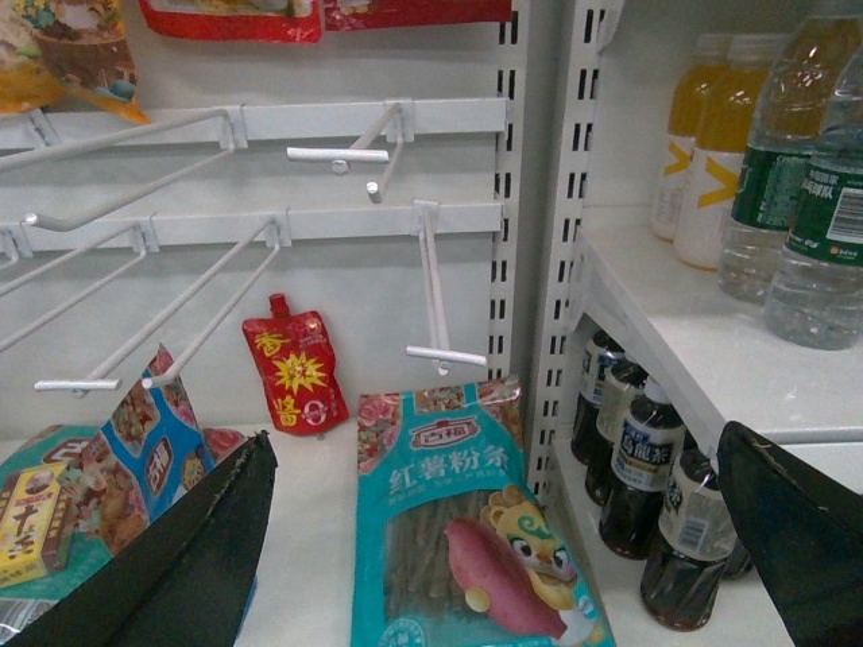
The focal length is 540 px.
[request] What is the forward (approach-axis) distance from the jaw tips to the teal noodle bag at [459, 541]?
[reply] 23.4 centimetres ahead.
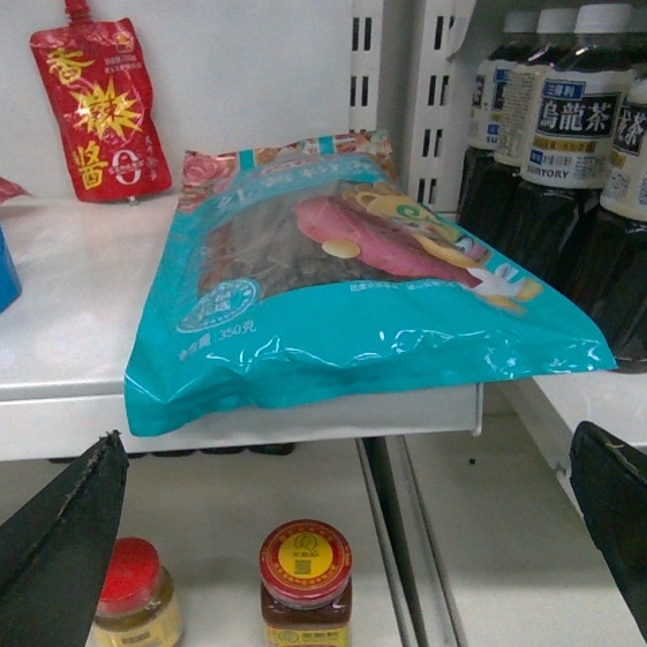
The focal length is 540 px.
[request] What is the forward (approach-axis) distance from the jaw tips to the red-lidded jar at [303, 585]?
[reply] 16.2 centimetres ahead.
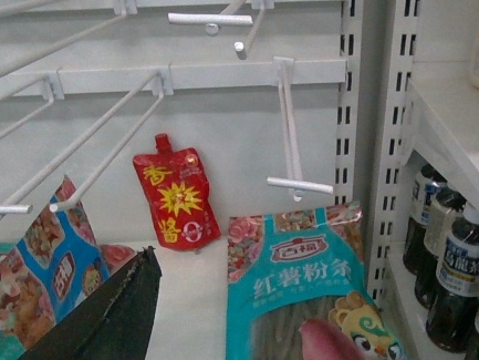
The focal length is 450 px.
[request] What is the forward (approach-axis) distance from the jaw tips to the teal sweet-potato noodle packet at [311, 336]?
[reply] 23.6 centimetres ahead.
